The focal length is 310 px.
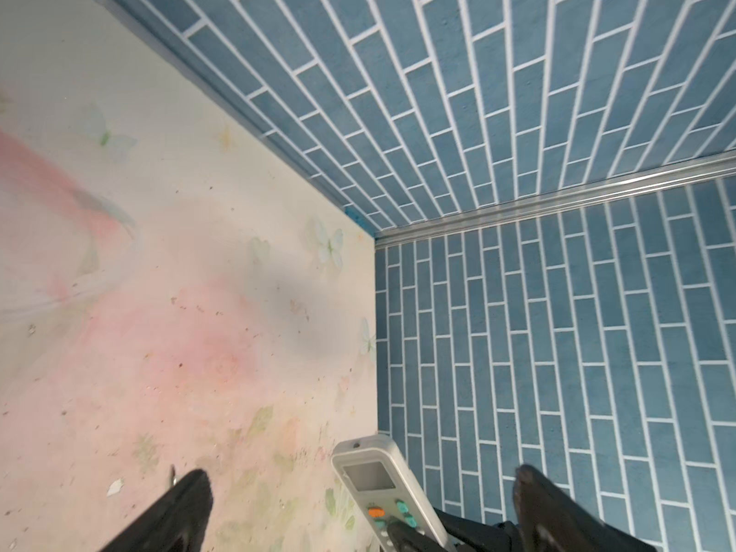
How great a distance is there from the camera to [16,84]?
236mm

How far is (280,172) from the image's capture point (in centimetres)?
50.1

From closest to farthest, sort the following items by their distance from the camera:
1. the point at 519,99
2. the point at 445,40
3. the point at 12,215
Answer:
the point at 12,215, the point at 445,40, the point at 519,99

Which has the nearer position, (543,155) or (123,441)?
(123,441)

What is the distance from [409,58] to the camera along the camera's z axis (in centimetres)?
39.7

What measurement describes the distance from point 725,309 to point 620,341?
0.499 feet

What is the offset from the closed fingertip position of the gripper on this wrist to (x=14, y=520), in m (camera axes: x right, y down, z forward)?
(-0.238, 0.096, 0.100)

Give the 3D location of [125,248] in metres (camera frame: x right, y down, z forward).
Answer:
(-0.225, -0.023, 0.283)

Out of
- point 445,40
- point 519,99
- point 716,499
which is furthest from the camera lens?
point 716,499

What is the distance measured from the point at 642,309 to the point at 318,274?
60.9 cm

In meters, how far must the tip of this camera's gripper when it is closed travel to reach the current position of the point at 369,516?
0.171

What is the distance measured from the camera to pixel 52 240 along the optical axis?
0.777 ft

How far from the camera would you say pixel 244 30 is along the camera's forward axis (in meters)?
0.363

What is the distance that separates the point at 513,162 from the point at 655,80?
19.4cm

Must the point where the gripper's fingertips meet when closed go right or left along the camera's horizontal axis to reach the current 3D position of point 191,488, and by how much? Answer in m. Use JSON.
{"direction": "left", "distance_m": 0.043}

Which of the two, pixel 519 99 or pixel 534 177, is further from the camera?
pixel 534 177

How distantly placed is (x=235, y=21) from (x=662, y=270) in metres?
0.773

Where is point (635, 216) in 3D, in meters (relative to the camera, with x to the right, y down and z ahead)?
(0.524, -0.106, 0.635)

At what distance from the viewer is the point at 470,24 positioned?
14.26 inches

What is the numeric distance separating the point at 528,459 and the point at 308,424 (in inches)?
18.03

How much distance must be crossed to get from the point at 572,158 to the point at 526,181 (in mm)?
84

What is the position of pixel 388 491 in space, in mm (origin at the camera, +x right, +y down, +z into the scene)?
(14, 140, 205)

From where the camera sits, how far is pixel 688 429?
0.523 meters

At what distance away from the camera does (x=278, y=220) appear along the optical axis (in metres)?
0.481

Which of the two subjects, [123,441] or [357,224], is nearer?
[123,441]

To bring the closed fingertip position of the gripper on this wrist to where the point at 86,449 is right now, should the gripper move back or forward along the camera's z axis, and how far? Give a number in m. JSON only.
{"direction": "forward", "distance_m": 0.141}

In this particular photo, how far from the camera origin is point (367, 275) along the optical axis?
750 millimetres
